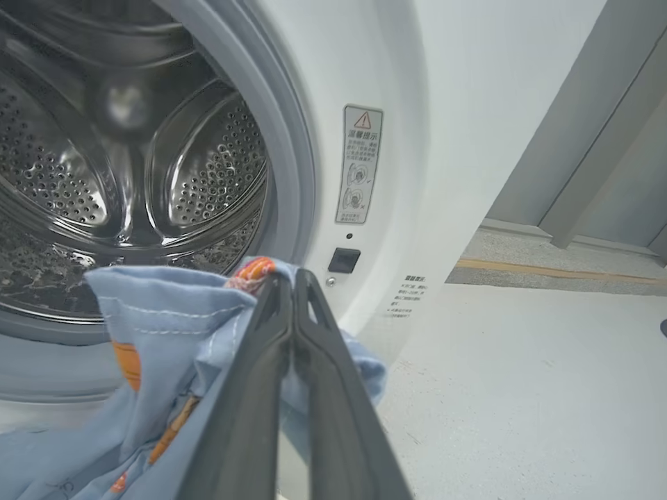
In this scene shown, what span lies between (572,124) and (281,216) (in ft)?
5.516

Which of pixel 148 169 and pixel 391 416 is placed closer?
pixel 148 169

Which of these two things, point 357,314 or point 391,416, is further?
point 391,416

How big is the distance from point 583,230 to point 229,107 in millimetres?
1935

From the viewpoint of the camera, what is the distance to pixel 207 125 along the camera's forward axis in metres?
0.500

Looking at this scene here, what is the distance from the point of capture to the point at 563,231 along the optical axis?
1.692m

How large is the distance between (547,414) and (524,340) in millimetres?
272

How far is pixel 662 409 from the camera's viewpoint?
1035 mm

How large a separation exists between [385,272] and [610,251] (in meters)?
2.067

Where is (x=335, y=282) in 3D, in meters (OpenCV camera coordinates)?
(0.001, 0.028, 0.283)

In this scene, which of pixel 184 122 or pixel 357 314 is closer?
pixel 357 314

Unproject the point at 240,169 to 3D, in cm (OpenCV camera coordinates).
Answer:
(-15.6, -13.4, 55.7)

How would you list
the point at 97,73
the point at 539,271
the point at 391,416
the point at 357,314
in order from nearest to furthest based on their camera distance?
the point at 357,314 < the point at 97,73 < the point at 391,416 < the point at 539,271

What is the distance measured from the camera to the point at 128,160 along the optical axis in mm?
516

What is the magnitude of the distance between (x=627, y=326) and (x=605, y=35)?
1.102 m

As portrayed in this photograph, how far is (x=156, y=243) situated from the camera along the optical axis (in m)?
0.601

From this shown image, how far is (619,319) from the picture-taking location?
56.56 inches

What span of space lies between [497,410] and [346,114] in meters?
0.876

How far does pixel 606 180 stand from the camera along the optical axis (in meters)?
1.558

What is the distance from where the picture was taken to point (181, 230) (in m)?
0.602

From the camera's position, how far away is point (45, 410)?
267 millimetres

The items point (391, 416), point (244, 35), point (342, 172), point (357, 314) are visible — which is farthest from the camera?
point (391, 416)

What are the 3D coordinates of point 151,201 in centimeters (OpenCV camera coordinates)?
(-31.5, -8.3, 56.2)
